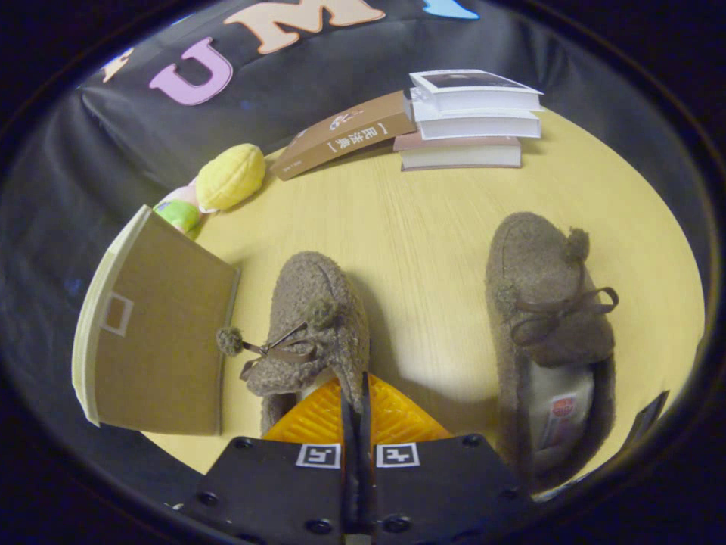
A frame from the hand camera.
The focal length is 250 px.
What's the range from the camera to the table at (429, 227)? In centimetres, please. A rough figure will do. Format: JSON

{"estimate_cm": 26}

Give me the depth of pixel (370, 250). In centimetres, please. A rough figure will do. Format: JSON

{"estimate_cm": 28}

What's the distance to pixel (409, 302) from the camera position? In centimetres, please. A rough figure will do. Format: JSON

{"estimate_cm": 23}

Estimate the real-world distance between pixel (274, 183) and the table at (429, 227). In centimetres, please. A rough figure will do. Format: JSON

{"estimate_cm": 33}

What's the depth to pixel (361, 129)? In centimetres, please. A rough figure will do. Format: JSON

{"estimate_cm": 31}

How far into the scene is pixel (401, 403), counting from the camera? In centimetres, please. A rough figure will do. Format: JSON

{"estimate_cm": 10}

